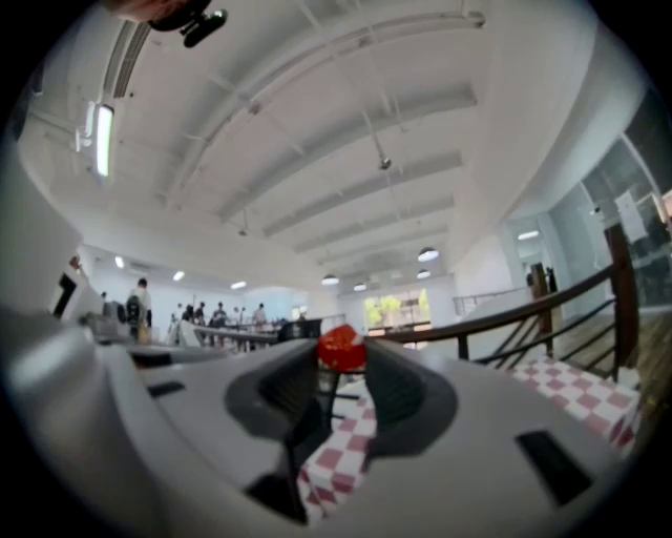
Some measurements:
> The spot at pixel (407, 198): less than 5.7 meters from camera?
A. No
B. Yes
B
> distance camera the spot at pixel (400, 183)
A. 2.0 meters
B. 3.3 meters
B
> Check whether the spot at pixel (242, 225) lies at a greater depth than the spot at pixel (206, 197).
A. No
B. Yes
B
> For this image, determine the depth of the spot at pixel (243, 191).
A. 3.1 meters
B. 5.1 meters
A
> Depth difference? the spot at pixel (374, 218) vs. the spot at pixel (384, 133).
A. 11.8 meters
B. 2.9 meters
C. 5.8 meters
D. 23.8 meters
B
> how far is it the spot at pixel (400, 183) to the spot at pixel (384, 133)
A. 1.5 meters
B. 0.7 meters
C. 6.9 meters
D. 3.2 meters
A
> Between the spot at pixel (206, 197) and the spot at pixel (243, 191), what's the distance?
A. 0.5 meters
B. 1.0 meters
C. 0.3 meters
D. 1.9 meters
B
